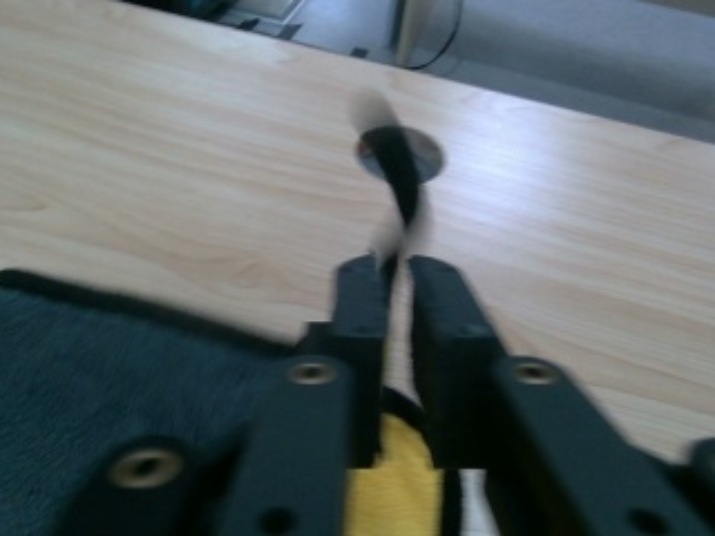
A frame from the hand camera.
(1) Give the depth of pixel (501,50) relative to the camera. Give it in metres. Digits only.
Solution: 1.59
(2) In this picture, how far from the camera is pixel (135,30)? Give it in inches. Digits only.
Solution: 13
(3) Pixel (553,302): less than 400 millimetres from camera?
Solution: Yes
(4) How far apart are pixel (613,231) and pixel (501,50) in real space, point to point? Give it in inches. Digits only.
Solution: 61
